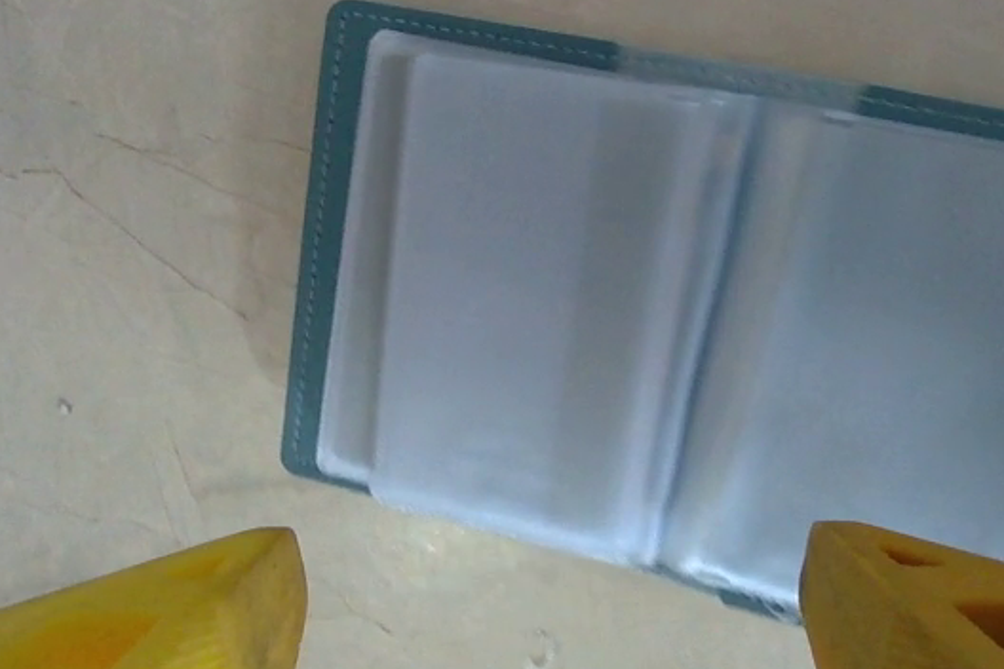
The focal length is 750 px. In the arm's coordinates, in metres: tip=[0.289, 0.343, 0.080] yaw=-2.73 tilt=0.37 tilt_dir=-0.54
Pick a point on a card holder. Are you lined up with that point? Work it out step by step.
Card holder: at (700, 322)
Where the gripper would land: (611, 420)
Gap right in the picture ≈ 0.017 m
Gap up in the picture ≈ 0.021 m
Picture right, in the arm's axes = (cos(yaw), sin(yaw)) = (cos(-2.73), sin(-2.73)) = (-0.916, -0.400)
Picture up, in the arm's axes = (-sin(yaw), cos(yaw)) = (0.400, -0.916)
Move = gap right × picture right + gap up × picture up = 0.017 × (-0.916, -0.400) + 0.021 × (0.400, -0.916) = (-0.007, -0.026) m
New position = tip + move = (0.289, 0.343) + (-0.007, -0.026) = (0.282, 0.317) m
Length of the move = √((-0.007)² + (-0.026)²) = 0.027 m
Lined up (within 0.02 m)? 0.027 ≥ 0.02, so no
